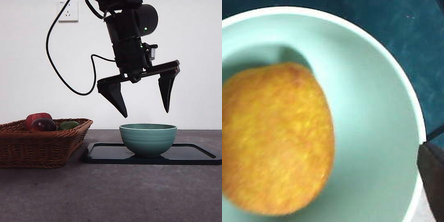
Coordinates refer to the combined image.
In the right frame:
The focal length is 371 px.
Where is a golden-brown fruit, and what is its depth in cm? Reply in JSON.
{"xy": [272, 138], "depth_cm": 15.9}
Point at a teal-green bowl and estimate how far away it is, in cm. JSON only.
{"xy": [365, 105], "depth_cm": 18.7}
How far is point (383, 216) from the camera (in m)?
0.168
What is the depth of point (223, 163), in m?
0.164
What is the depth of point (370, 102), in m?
0.185
